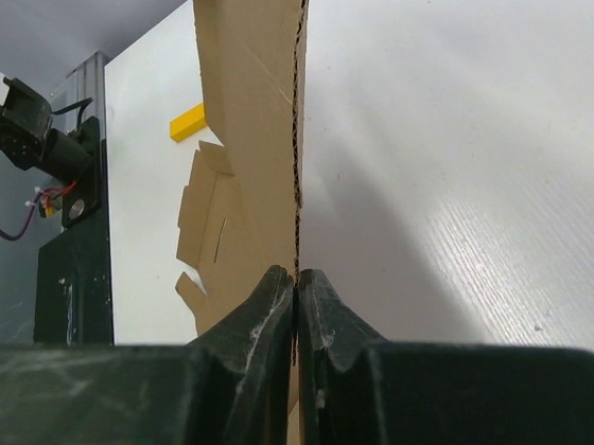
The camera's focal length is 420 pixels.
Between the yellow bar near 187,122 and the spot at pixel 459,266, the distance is 38.1 centimeters.
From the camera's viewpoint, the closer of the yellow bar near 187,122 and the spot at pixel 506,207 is the spot at pixel 506,207.
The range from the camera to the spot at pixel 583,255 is 27.5 centimeters.
